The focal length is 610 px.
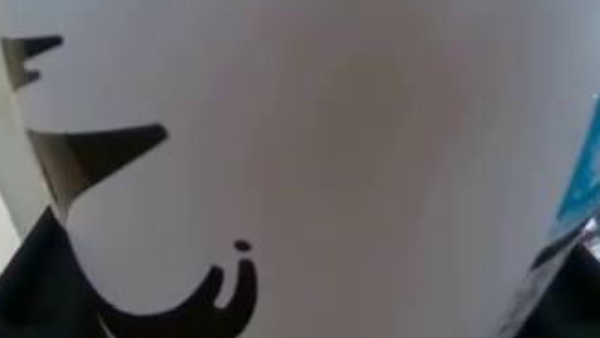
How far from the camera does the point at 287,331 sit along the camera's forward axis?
0.219ft

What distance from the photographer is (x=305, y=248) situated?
0.061 m

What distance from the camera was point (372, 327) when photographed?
67mm

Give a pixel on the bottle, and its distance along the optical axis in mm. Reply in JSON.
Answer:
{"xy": [338, 111], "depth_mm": 54}

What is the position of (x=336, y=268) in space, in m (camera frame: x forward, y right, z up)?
(0.063, 0.004, -0.010)

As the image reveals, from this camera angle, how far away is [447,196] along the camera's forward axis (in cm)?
6.0

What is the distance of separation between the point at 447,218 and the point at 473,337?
0.76 inches

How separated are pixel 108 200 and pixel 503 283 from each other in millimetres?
44

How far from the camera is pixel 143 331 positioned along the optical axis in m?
0.073

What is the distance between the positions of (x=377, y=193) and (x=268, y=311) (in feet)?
0.061

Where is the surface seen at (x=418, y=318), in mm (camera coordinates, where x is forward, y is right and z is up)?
(67, 13, -16)

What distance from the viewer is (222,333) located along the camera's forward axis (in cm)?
6.8

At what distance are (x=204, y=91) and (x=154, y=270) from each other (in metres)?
0.024

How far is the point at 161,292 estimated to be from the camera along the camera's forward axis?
68 mm

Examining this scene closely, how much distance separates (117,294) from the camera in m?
0.072
